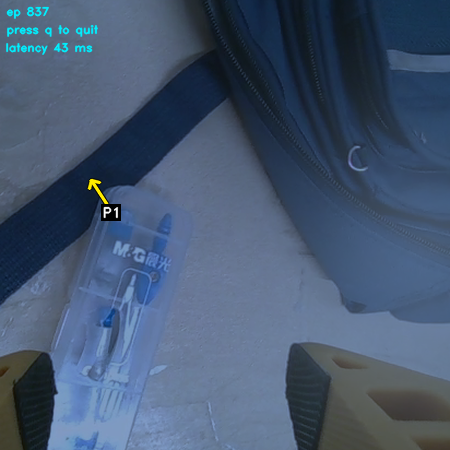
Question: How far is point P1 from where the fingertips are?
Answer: 4.1 inches

